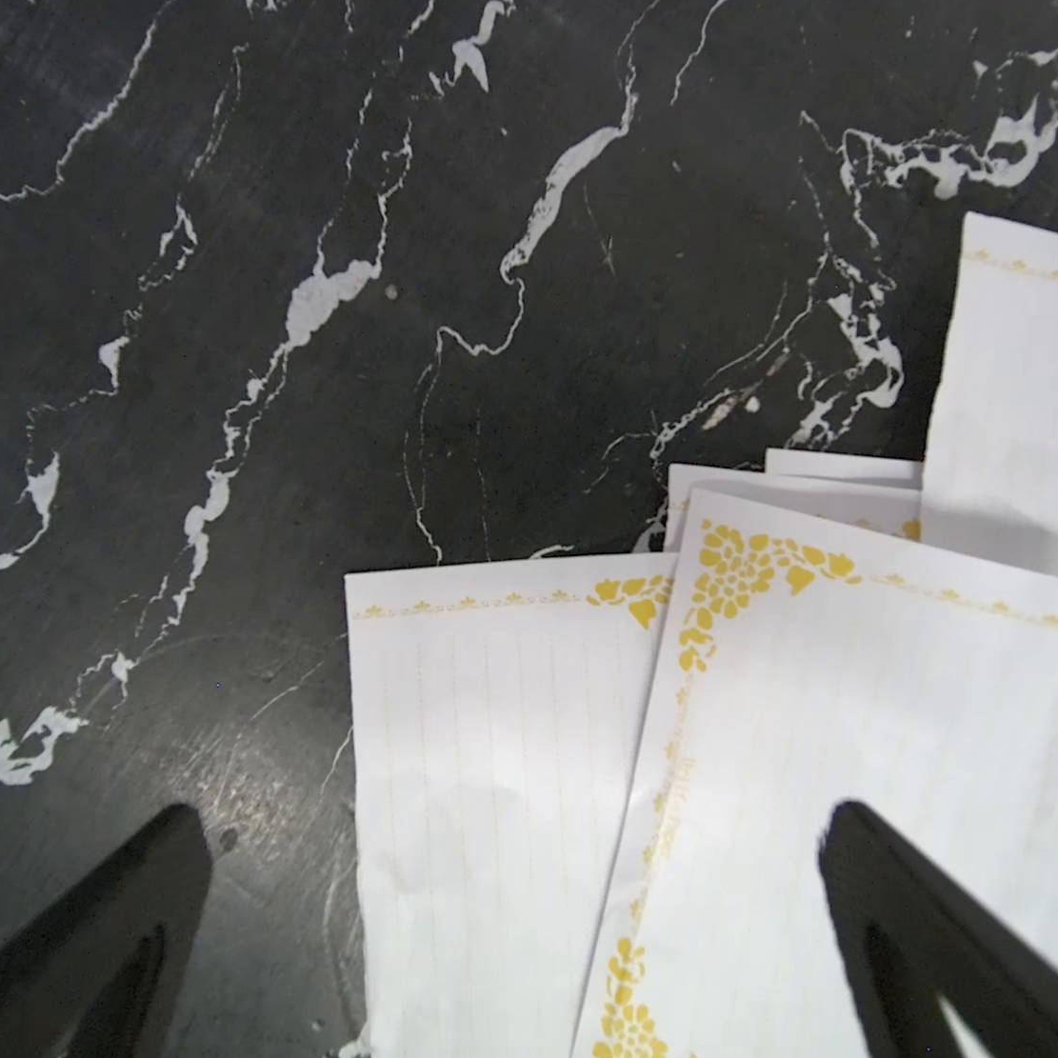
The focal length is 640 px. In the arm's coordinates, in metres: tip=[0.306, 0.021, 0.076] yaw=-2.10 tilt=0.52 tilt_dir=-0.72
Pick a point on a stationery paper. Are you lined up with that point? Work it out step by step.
Stationery paper: pixel (502, 659)
Spot straight below the gripper: (490, 706)
Error right in the picture ≈ 0.003 m
Error up in the picture ≈ 0.011 m
Picture right, in the arm's axes = (cos(yaw), sin(yaw)) = (cos(-2.10), sin(-2.10)) = (-0.505, -0.863)
Picture up, in the arm's axes = (-sin(yaw), cos(yaw)) = (0.863, -0.505)
Move = error right × picture right + error up × picture up = 0.003 × (-0.505, -0.863) + 0.011 × (0.863, -0.505) = (0.008, -0.008) m
Goal = tip + move = (0.306, 0.021) + (0.008, -0.008) = (0.314, 0.013) m
Distance to move = √(0.008² + (-0.008)²) = 0.011 m
Lined up (within 0.02 m)? 0.011 < 0.02, so yes
